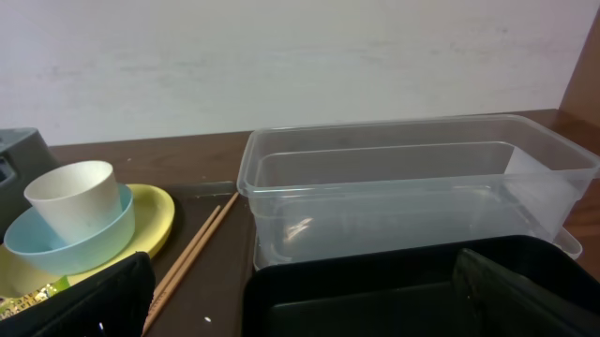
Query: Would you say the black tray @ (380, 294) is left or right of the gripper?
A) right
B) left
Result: A
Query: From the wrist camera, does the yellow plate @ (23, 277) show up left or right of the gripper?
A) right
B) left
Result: B
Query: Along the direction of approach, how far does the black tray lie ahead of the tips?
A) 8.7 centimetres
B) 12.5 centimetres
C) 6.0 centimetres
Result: B
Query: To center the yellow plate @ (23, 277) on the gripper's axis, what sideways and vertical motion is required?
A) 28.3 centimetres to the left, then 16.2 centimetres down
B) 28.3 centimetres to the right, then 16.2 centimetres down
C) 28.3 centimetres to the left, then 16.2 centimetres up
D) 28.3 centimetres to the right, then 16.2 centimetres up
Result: A
